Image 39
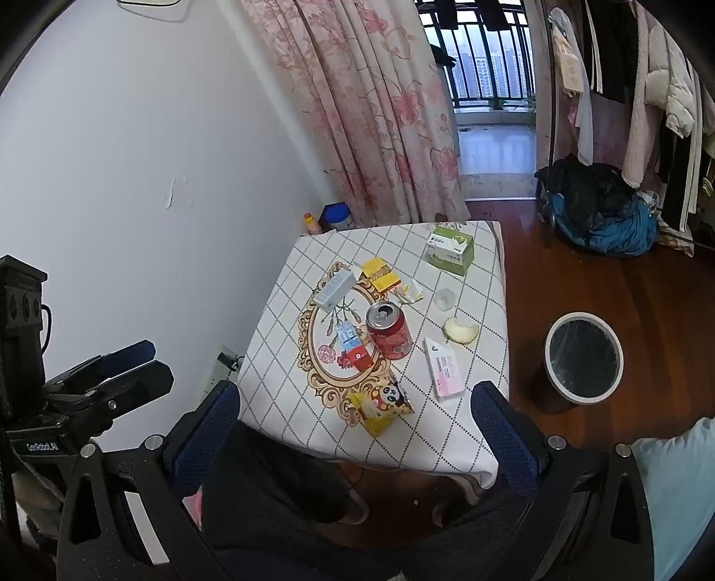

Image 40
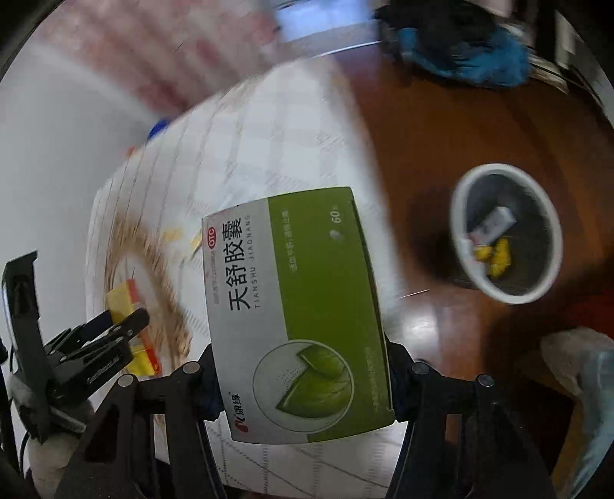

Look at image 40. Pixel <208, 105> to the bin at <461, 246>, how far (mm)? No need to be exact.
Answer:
Approximately 435 mm.
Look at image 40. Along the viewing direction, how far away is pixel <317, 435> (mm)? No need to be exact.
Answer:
Estimated at 68 mm.
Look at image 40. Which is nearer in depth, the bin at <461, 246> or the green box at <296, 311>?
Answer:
The green box is closer to the camera.
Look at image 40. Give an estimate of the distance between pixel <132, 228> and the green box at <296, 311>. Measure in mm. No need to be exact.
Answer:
The distance is about 343 mm.
